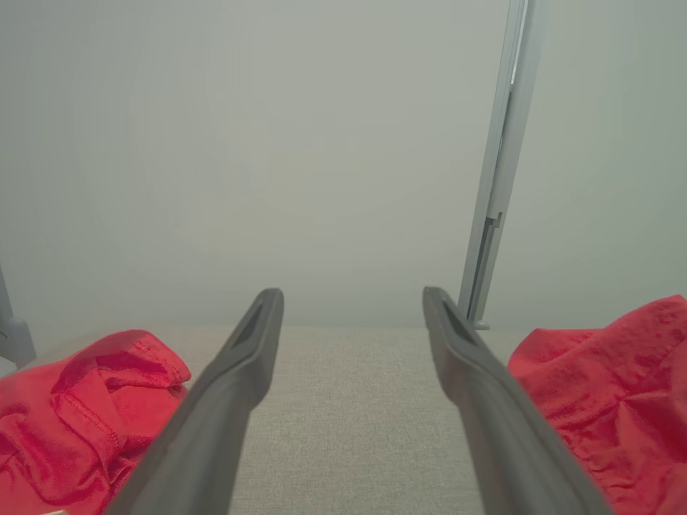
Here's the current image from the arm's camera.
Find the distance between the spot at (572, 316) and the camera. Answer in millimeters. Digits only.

816

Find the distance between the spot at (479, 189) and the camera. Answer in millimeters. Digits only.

723

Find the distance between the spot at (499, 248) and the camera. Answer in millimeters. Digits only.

766

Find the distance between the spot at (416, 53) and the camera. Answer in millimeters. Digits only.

645

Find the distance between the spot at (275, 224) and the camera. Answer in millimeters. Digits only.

712

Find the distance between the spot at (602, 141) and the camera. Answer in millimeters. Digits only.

702

